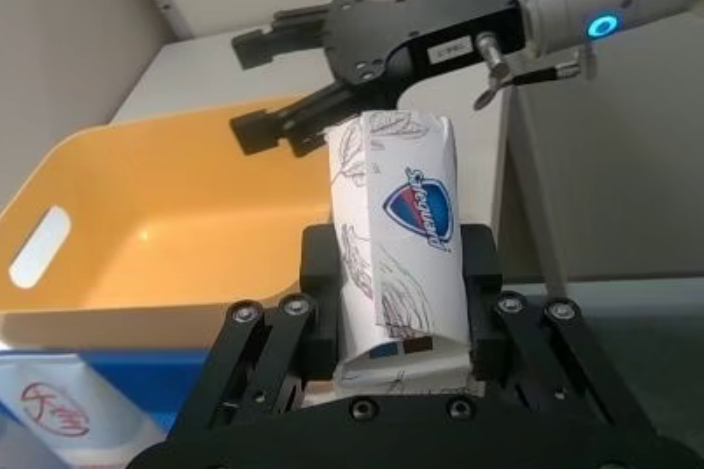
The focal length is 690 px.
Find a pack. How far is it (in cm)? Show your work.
Pixel: (396, 244)
Edges: (341, 254), (460, 250)
Apparent size = √((460 − 341)² + (254 − 250)²) = 119 px
Physical size ≈ 2.7 cm
Distance from the camera = focal length × physical size ÷ apparent size = 690 × 2.7 ÷ 119 = 15.7 cm
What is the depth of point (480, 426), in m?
0.111
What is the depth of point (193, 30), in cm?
100.6
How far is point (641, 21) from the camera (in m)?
0.329
